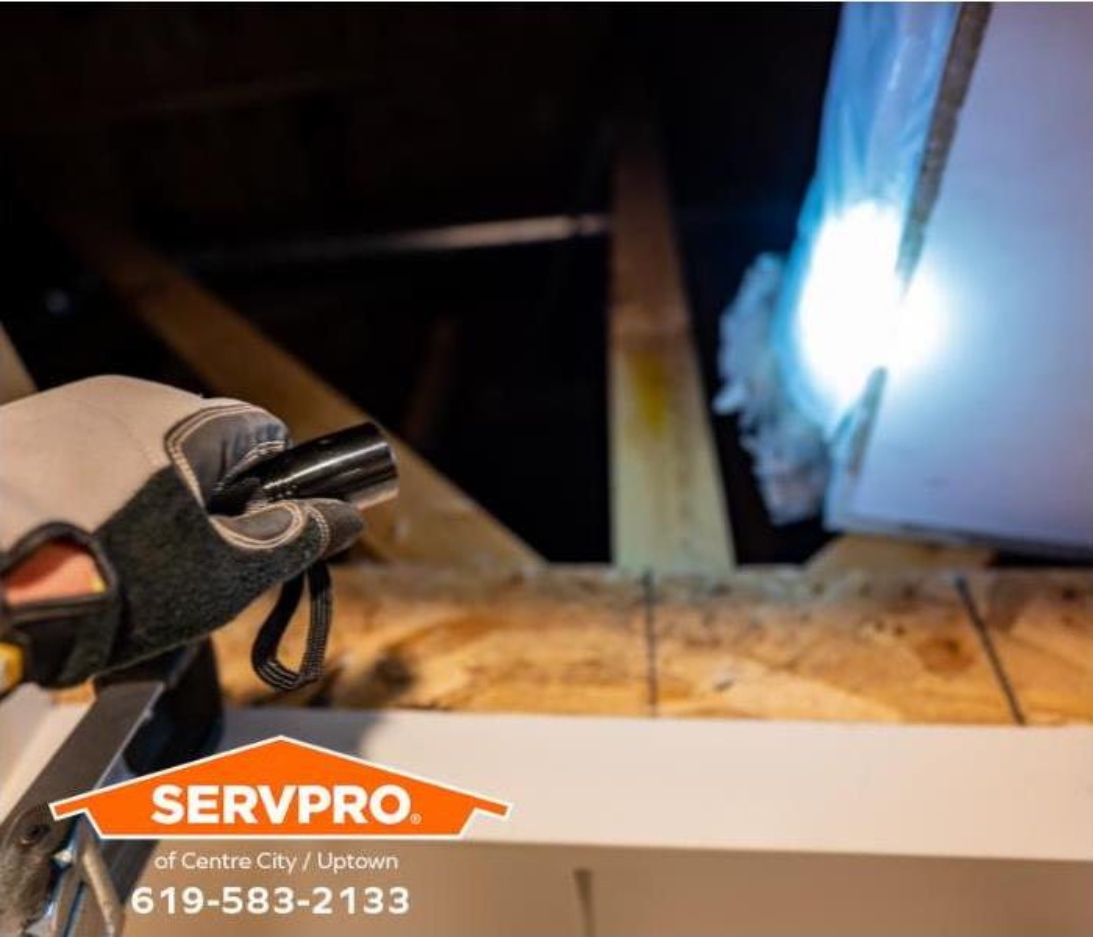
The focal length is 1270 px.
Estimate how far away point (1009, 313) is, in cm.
87.8
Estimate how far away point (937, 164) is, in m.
0.83
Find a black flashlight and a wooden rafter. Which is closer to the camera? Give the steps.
Black flashlight: at (319, 472), depth ≈ 70.0 cm
Wooden rafter: at (656, 384), depth ≈ 118.6 cm
Depths: 70.0 < 118.6
Closer to the camera: black flashlight
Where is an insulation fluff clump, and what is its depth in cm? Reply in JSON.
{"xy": [767, 400], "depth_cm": 113.2}
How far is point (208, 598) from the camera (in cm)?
64.7
